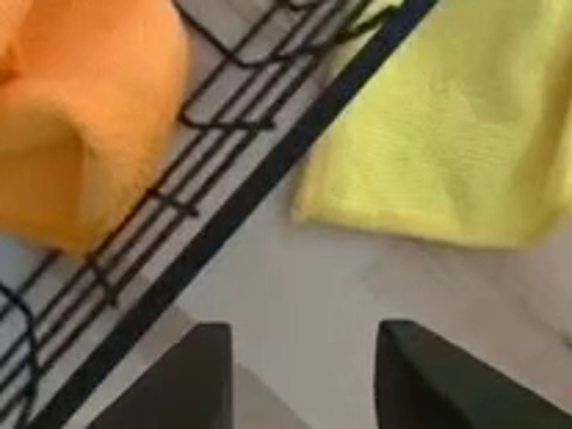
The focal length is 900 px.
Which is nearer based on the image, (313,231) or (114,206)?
(114,206)

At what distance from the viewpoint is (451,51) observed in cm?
28.3

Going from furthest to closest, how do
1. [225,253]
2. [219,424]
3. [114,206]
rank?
[225,253]
[114,206]
[219,424]

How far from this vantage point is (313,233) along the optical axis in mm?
286

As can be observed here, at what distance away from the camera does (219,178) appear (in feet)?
0.881

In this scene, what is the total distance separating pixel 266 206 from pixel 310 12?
0.203 ft

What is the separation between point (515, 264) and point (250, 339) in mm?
90

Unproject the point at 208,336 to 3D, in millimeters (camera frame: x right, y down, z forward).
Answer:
(-9, 14, 100)

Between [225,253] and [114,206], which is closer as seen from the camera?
[114,206]

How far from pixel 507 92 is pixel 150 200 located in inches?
4.55

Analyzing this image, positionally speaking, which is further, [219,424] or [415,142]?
[415,142]

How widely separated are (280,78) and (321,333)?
0.081 m

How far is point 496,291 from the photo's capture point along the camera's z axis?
29.6cm

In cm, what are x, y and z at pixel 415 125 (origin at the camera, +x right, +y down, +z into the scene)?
(4.0, -2.8, 28.4)

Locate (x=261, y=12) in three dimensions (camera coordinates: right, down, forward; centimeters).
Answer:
(-0.8, -6.4, 28.6)

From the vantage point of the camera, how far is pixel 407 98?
0.930ft

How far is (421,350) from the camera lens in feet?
0.318

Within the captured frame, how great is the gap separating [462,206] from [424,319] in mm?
38

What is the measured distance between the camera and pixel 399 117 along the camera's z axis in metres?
0.283

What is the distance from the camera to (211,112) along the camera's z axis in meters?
0.281

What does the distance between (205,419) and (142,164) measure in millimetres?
156

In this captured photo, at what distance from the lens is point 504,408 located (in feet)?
0.269

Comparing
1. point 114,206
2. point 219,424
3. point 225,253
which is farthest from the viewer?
point 225,253
